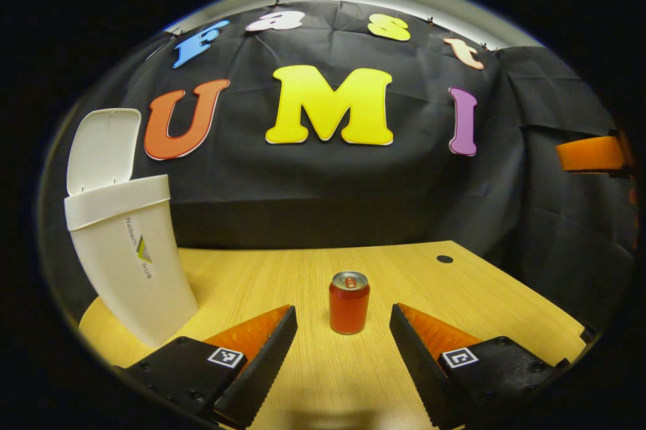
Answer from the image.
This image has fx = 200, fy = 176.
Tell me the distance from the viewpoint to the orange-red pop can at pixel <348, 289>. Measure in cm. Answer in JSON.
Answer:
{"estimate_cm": 26.1}
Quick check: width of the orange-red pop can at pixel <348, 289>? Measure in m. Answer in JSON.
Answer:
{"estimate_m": 0.055}
